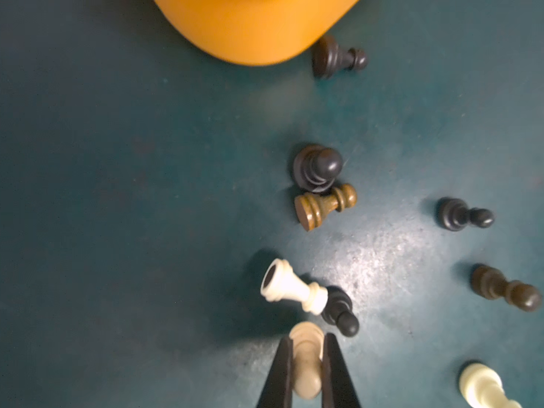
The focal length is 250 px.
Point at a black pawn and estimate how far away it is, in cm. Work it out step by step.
Position in the image: (333, 59)
Edges: (312, 60), (357, 48)
Apparent size = √((357 − 312)² + (60 − 48)²) = 47 px
True size ≈ 2.0 cm
Distance = focal length × true size / apparent size = 250 × 2.0 / 47 = 10.6 cm
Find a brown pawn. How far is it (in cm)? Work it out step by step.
Position in the image: (314, 206)
Edges: (297, 215), (355, 191)
Apparent size = √((355 − 297)² + (215 − 191)²) = 63 px
True size ≈ 2.7 cm
Distance = focal length × true size / apparent size = 250 × 2.7 / 63 = 10.7 cm
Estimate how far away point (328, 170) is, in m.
0.087
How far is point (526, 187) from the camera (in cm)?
13.3
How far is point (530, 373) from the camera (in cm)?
14.0
